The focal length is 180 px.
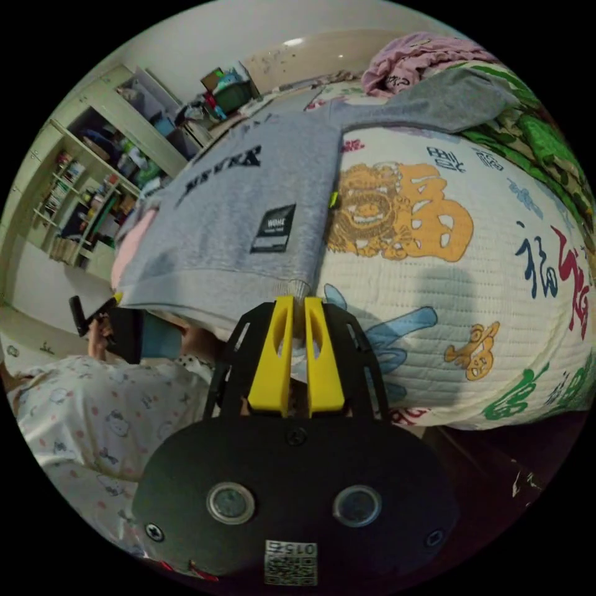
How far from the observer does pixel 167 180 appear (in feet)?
8.195

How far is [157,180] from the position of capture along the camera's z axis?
6.209 ft
